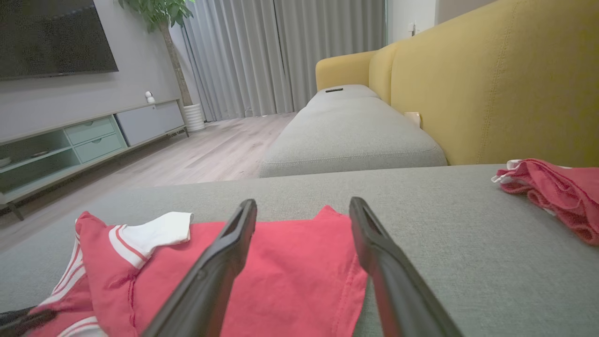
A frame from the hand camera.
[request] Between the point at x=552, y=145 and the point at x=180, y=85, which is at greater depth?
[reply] point at x=180, y=85
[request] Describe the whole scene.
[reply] A living room is seen from just above a grey sofa seat, with red and white fabric lying on it and a yellow backrest along the right. A low cabinet stands along the left wall below a dark wall-mounted screen. Grey curtains and a tall potted plant are at the back of the room.
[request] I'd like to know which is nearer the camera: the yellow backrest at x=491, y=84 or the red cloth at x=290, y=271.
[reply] red cloth
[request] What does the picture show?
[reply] Two dark gripper fingers reach over a red and white garment on a grey and yellow sofa in a living room.
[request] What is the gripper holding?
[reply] Nothing clearly; its fingers are open over red fabric.
